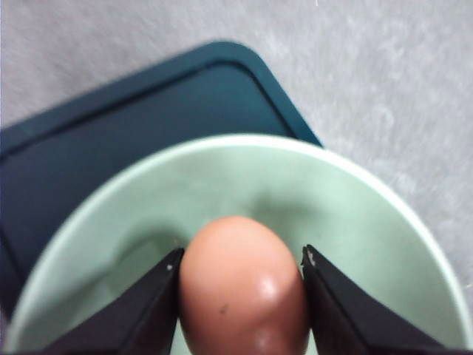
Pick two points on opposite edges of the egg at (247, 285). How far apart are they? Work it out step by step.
True span ≈ 4.0 cm
Endpoints: (179, 285), (303, 285)
Span in pixels = 303 - 179 = 124 px
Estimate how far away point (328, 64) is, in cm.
20.5
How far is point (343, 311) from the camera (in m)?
0.09
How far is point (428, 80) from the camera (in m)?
0.21
